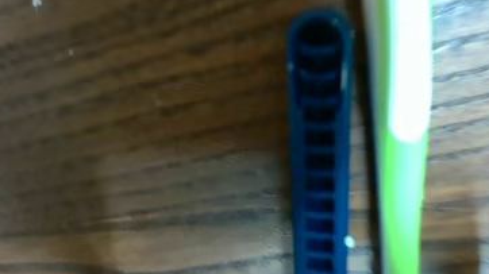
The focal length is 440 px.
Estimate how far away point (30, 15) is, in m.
0.080
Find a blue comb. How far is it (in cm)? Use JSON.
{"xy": [319, 195], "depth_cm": 8.6}
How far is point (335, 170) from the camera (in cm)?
8.3
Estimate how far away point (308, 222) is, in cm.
9.0
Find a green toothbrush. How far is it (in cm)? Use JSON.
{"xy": [399, 112], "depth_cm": 7.8}
